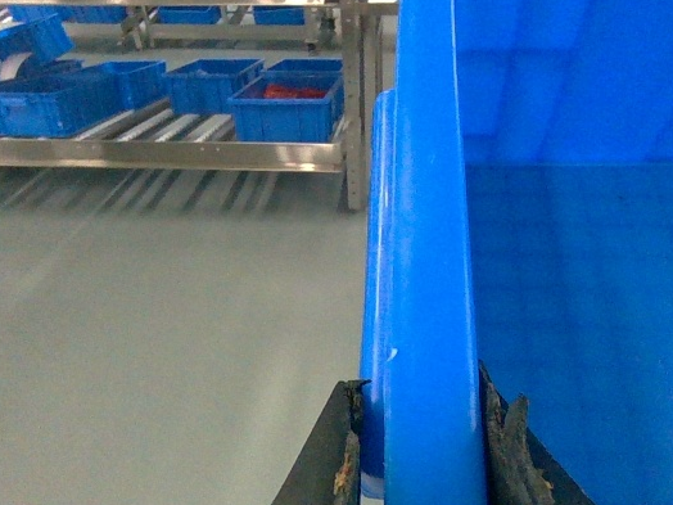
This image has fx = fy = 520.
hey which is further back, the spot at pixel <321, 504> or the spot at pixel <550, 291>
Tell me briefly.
The spot at pixel <550, 291> is the farther one.
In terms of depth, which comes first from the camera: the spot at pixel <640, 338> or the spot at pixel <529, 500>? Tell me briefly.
Should be the spot at pixel <529, 500>.
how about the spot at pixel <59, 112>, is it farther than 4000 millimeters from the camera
no
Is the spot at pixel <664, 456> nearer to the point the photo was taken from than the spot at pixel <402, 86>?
no
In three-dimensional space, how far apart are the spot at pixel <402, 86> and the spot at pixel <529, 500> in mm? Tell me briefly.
Around 95 millimeters, point to point.
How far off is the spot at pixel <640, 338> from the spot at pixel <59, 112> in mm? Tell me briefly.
Just about 1990 millimeters.
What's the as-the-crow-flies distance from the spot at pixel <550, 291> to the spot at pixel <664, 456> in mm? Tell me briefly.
About 92 millimeters, straight-line.
